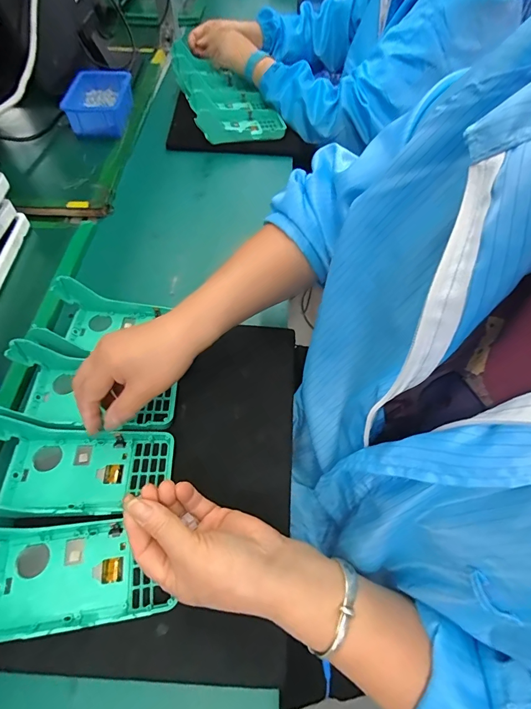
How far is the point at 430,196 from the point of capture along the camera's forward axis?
0.247 meters

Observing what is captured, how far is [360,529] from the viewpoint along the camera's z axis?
265 mm

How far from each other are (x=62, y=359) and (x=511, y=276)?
0.424m

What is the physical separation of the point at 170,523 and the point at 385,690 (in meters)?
0.174

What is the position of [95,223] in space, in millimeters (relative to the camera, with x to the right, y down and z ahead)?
(-253, -194, 562)

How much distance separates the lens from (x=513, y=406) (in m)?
0.168

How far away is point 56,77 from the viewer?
710 mm

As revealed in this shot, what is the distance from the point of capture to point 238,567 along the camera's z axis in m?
0.254

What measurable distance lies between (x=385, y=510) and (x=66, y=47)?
930mm

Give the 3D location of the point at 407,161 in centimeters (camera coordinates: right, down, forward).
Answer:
(9.1, -12.4, 24.3)

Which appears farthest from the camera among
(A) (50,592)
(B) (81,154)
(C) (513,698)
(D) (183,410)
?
(B) (81,154)

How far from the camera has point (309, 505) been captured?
0.404 meters

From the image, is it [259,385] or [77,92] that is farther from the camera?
[77,92]

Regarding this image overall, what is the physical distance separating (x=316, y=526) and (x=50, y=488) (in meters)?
0.261

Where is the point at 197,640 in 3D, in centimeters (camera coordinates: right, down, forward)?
(-5.4, 22.7, 30.0)

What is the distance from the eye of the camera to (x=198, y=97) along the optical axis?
69.2 cm

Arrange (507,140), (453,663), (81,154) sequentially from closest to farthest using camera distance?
(507,140) → (453,663) → (81,154)

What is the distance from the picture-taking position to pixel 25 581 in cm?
31.2

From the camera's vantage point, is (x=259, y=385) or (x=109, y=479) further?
(x=259, y=385)

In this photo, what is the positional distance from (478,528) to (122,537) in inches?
11.24

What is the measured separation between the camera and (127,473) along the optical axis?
366 millimetres

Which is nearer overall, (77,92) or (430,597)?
(430,597)

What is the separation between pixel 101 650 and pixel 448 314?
1.148 feet
